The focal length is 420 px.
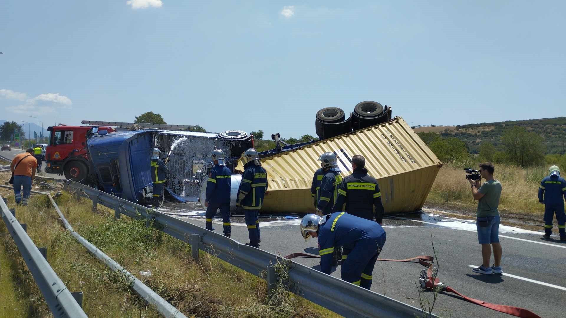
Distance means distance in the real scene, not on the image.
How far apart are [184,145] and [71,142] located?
22.6ft

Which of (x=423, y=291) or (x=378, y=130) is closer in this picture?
(x=423, y=291)

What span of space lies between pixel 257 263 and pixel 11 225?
3534 millimetres

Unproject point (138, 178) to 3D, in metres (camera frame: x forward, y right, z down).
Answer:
(12.80, -4.38, 0.60)

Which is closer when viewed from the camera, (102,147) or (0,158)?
(102,147)

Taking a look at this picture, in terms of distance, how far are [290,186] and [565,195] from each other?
254 inches

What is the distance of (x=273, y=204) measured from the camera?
11.3m

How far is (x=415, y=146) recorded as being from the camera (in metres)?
12.8

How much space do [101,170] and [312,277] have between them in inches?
424

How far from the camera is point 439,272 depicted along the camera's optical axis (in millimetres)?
6547

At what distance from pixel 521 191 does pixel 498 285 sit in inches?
429

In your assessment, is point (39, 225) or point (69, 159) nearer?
point (39, 225)

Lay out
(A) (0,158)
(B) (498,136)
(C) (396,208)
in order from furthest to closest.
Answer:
(B) (498,136)
(A) (0,158)
(C) (396,208)

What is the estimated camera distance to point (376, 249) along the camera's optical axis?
13.4 ft

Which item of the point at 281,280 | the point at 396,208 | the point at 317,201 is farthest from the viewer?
the point at 396,208

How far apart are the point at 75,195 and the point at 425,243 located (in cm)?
830

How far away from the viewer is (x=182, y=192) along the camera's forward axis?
45.2 feet

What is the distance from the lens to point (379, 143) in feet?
42.4

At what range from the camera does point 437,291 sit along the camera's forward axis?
340cm

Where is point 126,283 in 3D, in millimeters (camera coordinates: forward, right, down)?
(4406, -1641, 1302)

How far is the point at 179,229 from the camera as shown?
5.88m

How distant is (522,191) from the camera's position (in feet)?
50.4

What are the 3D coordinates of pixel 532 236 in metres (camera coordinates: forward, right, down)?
(9.73, 5.76, 1.80)
